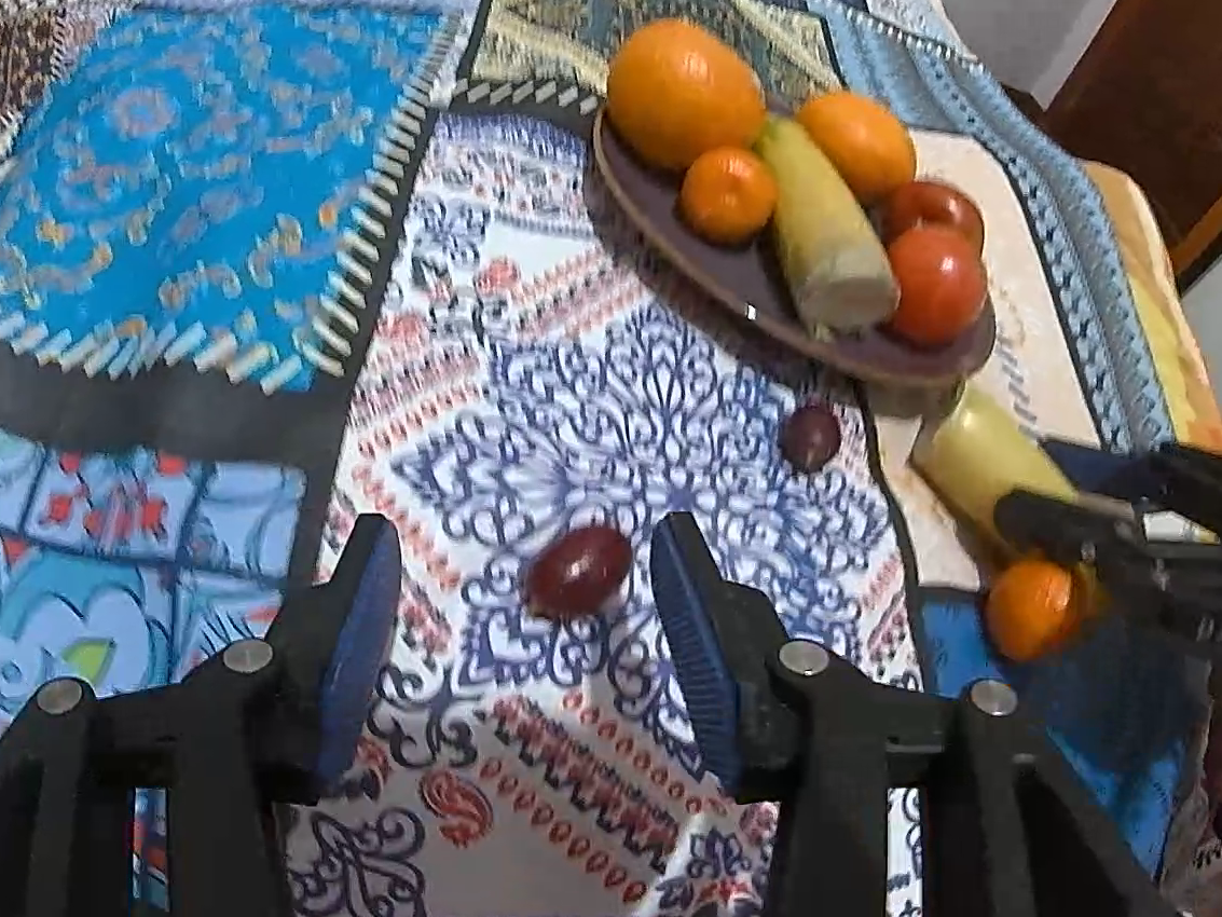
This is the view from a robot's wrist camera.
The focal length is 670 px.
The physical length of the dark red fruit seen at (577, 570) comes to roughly one inch.
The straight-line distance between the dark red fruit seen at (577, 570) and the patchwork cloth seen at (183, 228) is seven inches.
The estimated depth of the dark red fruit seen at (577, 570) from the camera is six inches.
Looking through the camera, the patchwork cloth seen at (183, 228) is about eight inches away.
